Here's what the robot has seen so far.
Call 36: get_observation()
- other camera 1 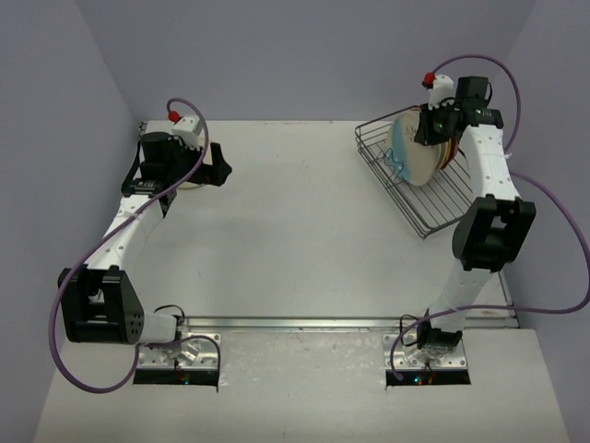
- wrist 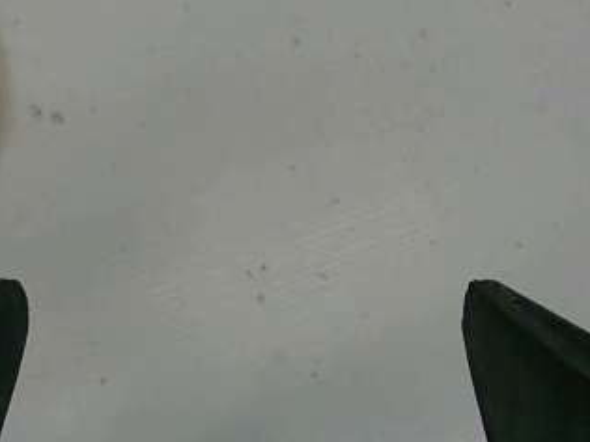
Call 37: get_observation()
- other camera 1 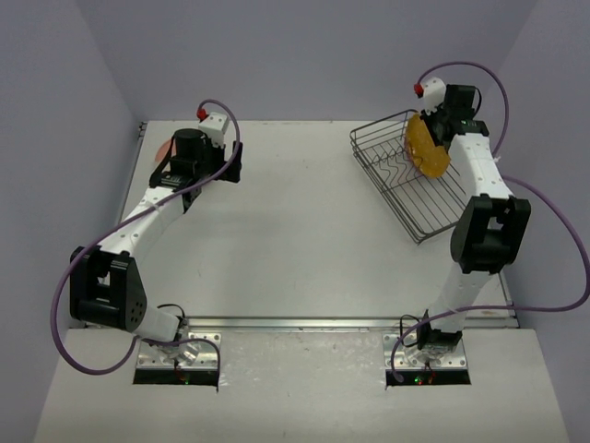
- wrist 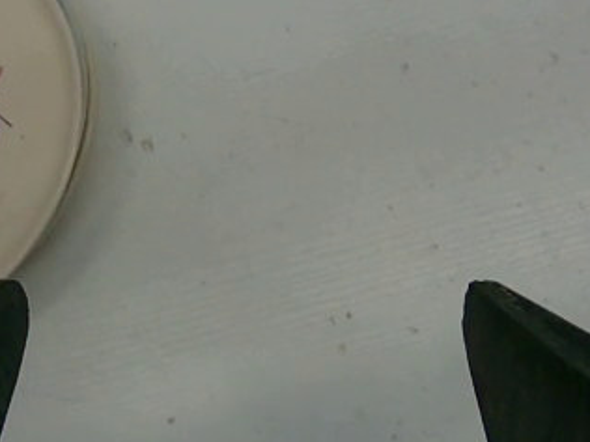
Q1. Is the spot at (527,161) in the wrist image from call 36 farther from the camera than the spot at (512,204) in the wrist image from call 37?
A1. yep

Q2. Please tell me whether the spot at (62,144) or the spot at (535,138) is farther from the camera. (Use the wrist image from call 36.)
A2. the spot at (535,138)

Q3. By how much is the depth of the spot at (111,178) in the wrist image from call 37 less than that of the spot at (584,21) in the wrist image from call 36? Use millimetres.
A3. 85mm

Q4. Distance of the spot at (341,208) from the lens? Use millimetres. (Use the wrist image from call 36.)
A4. ~379mm

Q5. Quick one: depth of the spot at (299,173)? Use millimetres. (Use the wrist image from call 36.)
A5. ~379mm

